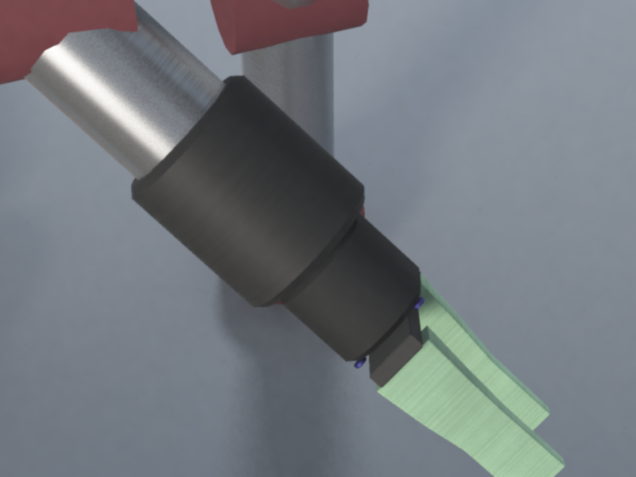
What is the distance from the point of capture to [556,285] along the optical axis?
113.1 cm

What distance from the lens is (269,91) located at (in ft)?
3.36

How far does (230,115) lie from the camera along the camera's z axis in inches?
28.05

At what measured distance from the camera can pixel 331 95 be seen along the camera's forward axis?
104.5 centimetres

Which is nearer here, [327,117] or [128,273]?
[327,117]

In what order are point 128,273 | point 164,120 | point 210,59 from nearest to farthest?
point 164,120 → point 128,273 → point 210,59

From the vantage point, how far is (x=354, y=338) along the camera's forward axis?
72.7 cm

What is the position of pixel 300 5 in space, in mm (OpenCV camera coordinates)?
(-8, -104, 973)

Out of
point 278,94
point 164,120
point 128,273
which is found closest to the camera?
point 164,120

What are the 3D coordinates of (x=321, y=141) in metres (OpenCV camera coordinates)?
(0.002, -0.047, 1.059)

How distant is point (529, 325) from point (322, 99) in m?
0.17

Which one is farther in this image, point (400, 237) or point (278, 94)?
point (400, 237)

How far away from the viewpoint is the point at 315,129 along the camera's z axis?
104.9 centimetres

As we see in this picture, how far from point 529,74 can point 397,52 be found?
2.99 inches

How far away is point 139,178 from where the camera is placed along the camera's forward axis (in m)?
0.73

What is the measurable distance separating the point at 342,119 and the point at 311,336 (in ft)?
0.50

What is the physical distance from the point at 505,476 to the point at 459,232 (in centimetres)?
43.1

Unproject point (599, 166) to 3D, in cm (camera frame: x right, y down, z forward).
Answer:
(15.3, -3.9, 118.5)

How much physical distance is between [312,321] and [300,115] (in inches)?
12.51

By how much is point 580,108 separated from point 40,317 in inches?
12.77

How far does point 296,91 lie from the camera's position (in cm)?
102.4

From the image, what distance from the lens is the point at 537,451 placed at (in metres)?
0.73

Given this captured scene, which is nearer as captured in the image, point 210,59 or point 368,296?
point 368,296
